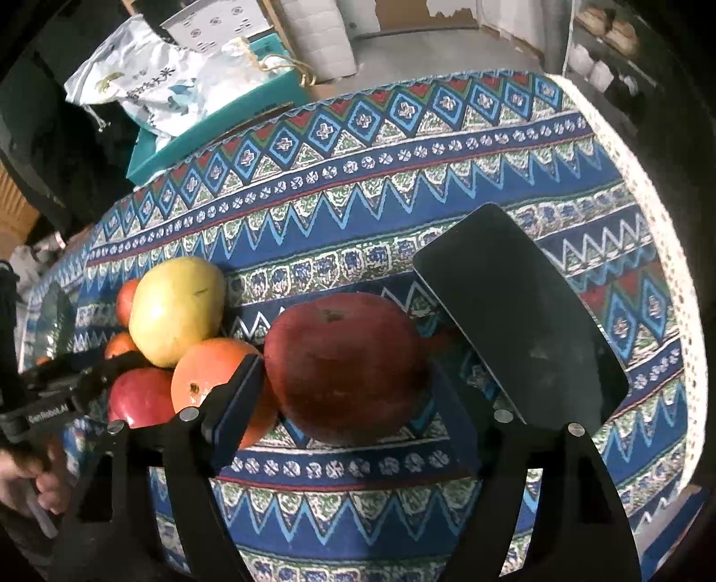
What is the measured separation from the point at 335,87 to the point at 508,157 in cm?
95.3

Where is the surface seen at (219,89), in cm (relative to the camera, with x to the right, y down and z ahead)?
(-21.4, -33.9, 34.0)

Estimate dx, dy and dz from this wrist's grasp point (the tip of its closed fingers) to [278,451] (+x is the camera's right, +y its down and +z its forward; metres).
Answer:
(-0.043, 0.064, 0.018)

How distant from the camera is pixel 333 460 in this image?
0.451 ft

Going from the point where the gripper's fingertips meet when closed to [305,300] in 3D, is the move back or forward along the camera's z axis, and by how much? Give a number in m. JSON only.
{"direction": "forward", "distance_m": 0.051}

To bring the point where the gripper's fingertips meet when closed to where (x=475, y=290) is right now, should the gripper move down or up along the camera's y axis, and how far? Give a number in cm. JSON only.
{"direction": "up", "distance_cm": 3.6}

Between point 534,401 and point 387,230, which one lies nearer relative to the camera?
point 534,401

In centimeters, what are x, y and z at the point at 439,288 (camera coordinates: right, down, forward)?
(5.2, -0.1, 15.0)

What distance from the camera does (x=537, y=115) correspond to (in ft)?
0.515

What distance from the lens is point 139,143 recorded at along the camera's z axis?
1.271ft

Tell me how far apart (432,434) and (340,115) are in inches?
9.54

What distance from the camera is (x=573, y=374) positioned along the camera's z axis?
0.358 ft

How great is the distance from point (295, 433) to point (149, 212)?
273 millimetres

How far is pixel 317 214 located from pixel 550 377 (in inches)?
7.33

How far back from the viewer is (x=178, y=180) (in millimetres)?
236

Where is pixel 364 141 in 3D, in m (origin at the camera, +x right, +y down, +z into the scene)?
(0.015, -0.117, 0.196)

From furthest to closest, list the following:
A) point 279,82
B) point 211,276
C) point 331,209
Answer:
1. point 279,82
2. point 331,209
3. point 211,276

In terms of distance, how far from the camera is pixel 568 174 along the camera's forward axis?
0.144 meters

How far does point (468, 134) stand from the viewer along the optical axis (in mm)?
178

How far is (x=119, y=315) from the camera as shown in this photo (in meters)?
0.173

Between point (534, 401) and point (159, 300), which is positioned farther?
point (159, 300)

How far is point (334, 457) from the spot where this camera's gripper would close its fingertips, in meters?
0.062

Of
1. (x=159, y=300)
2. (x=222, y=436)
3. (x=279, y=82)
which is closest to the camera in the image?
(x=222, y=436)

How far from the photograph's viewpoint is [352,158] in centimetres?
19.7

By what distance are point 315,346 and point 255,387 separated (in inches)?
1.27

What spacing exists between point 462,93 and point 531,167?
3.48 inches

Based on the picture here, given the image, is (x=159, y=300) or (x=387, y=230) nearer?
(x=159, y=300)
